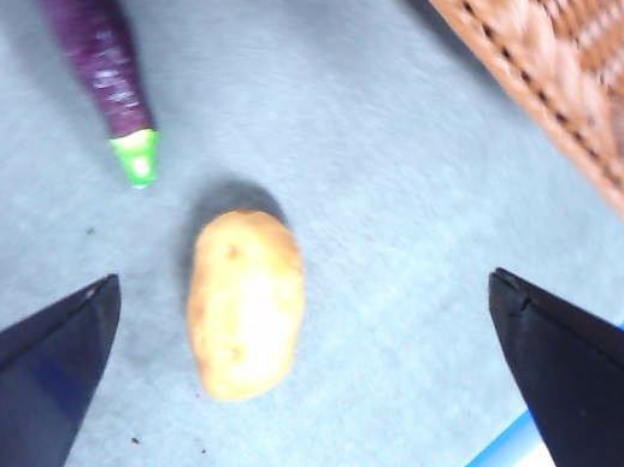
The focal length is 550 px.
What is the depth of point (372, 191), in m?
0.321
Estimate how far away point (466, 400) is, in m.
0.339
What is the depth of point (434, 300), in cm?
33.1
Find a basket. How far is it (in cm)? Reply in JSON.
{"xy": [580, 34], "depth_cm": 29.7}
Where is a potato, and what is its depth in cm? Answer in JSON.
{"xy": [247, 295], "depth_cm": 26.4}
